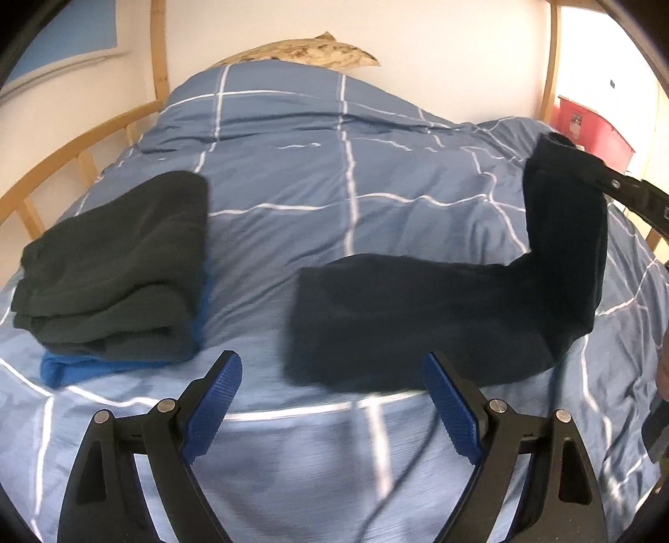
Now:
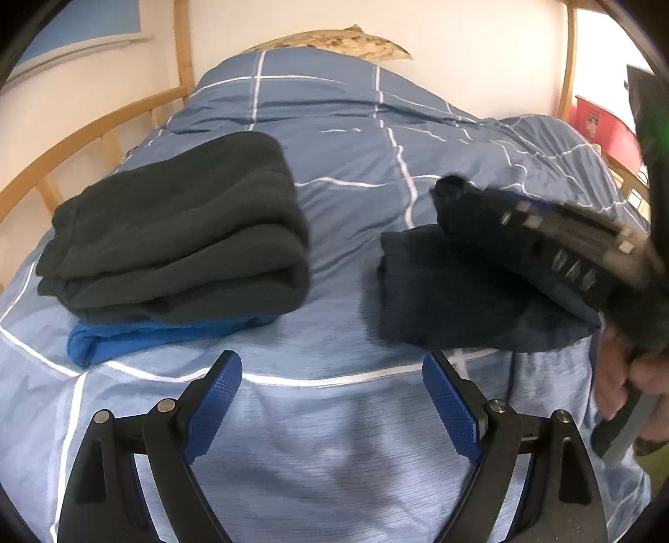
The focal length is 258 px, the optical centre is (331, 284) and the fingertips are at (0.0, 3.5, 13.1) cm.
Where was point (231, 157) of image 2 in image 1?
[154, 203]
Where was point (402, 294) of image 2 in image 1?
[311, 335]
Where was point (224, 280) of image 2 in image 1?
[130, 331]
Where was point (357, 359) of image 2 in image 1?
[270, 397]
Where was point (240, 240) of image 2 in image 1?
[137, 298]
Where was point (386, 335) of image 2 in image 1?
[294, 375]
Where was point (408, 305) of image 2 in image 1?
[315, 346]
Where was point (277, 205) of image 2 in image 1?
[168, 264]
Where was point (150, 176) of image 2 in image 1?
[91, 222]
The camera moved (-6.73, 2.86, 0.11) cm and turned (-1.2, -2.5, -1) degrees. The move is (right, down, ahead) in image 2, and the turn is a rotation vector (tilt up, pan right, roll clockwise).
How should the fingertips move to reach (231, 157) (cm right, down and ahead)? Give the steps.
In image 1: (154, 203)
Lens distortion: too large to triangulate
Depth by eye ≈ 18.5 cm
Right of the camera ≈ -8.4 cm
Down from the camera ≈ -10.7 cm
Offset = (right, down, depth) − fingertips = (-8.4, -10.7, 18.5) − (0.0, 3.5, 13.1) = (-8.4, -14.2, 5.4) cm
Would the fingertips close on that exact spot? no
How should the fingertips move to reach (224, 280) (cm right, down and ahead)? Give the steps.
In image 1: (130, 331)
Lens distortion: too large to triangulate
Depth by eye ≈ 13.8 cm
Right of the camera ≈ -6.1 cm
Down from the camera ≈ -0.3 cm
Offset = (right, down, depth) − fingertips = (-6.1, -0.3, 13.8) − (0.0, 3.5, 13.1) = (-6.1, -3.8, 0.7) cm
Would the fingertips close on that exact spot? no
